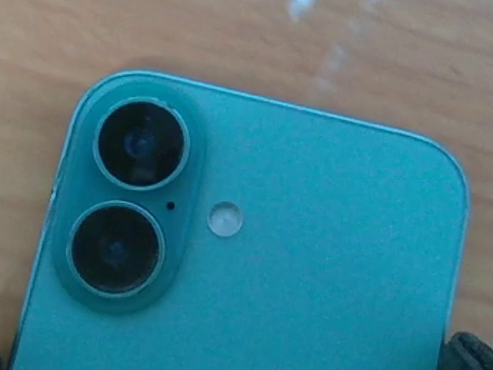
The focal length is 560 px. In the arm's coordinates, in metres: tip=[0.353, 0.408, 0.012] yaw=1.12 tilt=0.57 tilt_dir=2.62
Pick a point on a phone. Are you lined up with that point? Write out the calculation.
Phone: at (237, 303)
Going straight down, the gripper lands at: (219, 351)
Error right in the picture ≈ 0.002 m
Error up in the picture ≈ 0.009 m
Picture right, in the arm's axes = (cos(yaw), sin(yaw)) = (cos(1.12), sin(1.12)) = (0.436, 0.900)
Picture up, in the arm's axes = (-sin(yaw), cos(yaw)) = (-0.900, 0.436)
Move = error right · picture right + error up · picture up = 0.002 · (0.436, 0.900) + 0.009 · (-0.900, 0.436) = (-0.007, 0.006) m
Target = tip + move = (0.353, 0.408) + (-0.007, 0.006) = (0.346, 0.414) m
Length of the move = √((-0.007)² + 0.006²) = 0.009 m
Lined up (within 0.02 m)? 0.009 < 0.02, so yes
